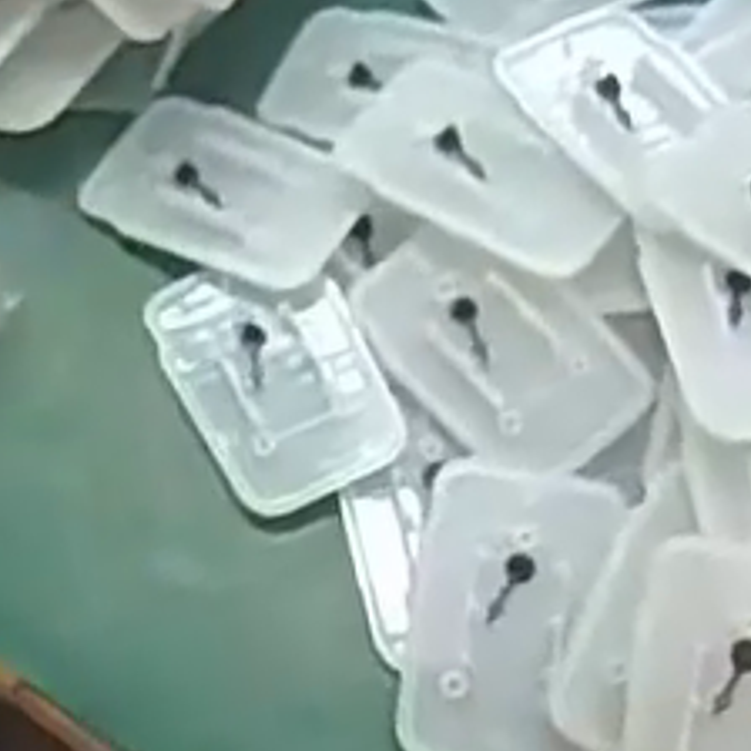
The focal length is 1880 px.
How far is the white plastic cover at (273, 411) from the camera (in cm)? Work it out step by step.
Edges: (193, 272), (313, 504)
Real span ≈ 6.3 cm
Span in the image = √((313 - 193)² + (504 - 272)²) = 261 px
Distance = focal length × real span / span in the image = 1880 × 6.3 / 261 = 45.4 cm
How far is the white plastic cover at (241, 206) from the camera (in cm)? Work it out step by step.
Edges: (108, 149), (344, 242)
Real span ≈ 6.5 cm
Span in the image = √((344 - 108)² + (242 - 149)²) = 254 px
Distance = focal length × real span / span in the image = 1880 × 6.5 / 254 = 48.1 cm
